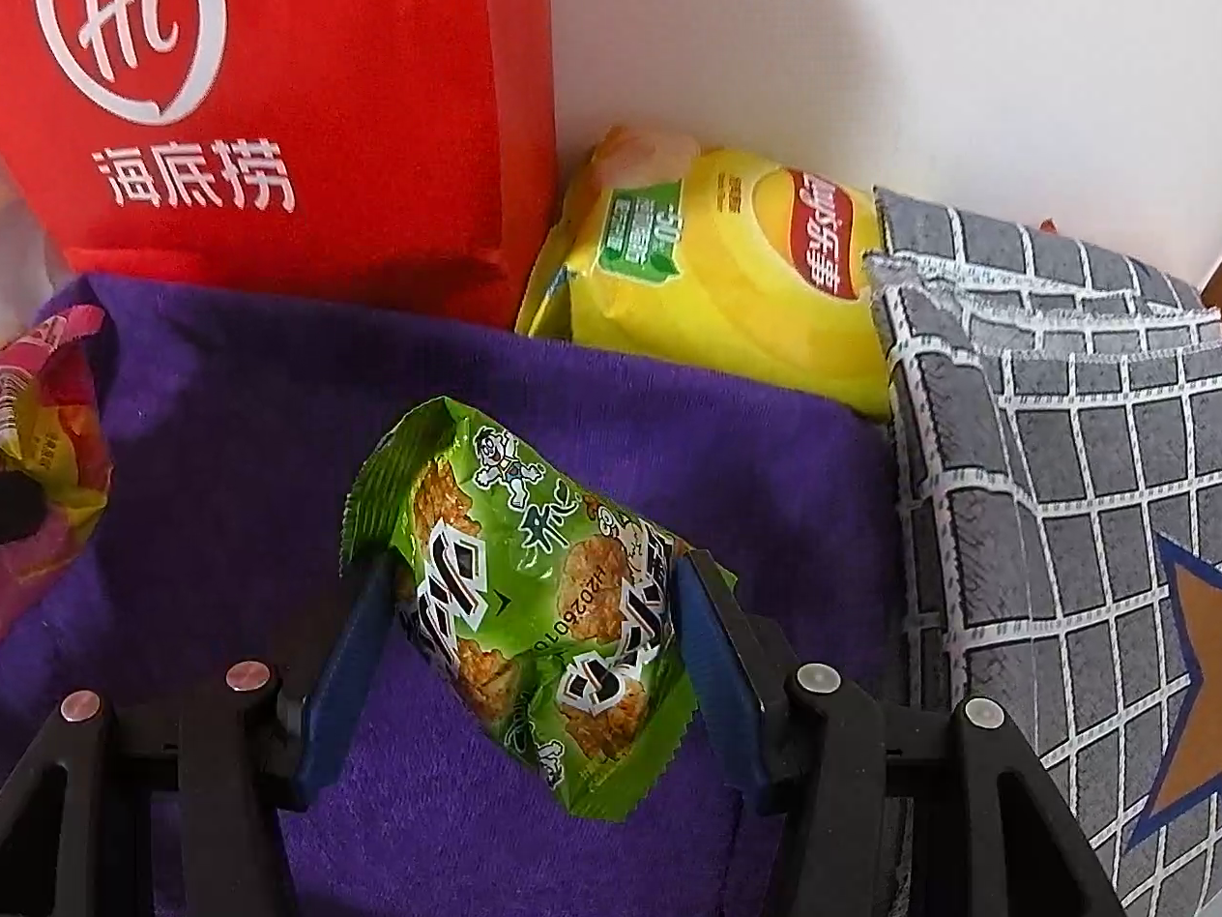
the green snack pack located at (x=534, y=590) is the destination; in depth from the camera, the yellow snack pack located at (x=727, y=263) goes closer
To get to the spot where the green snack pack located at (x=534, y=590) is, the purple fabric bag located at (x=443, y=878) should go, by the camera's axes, 0.025 metres right, 0.100 metres up and 0.031 metres back.
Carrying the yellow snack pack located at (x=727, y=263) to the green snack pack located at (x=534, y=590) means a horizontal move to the left in the frame.
